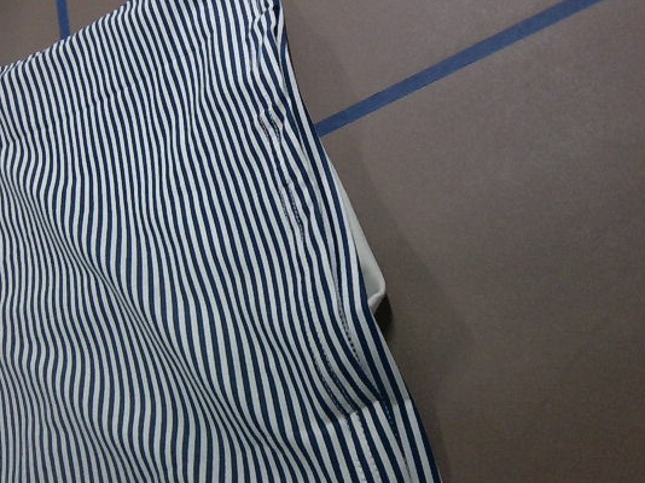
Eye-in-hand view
Input: Give the depth of pixel [120, 354] relative to the camera. Report lengths in centimeters. Number only.
Output: 33.1
Input: So which is further, pixel [240, 19] or pixel [449, 169]?
Output: pixel [240, 19]
Input: Do you think pixel [616, 28] or pixel [350, 10] is closer to the camera?
Output: pixel [616, 28]
Input: Tell me the distance between pixel [331, 83] and pixel [120, 354]. Report lengths in centimeters. Number only.
Output: 20.5
Input: Depth reading at the shirt near [117, 285] in centimeters? Number only.
Output: 33.0
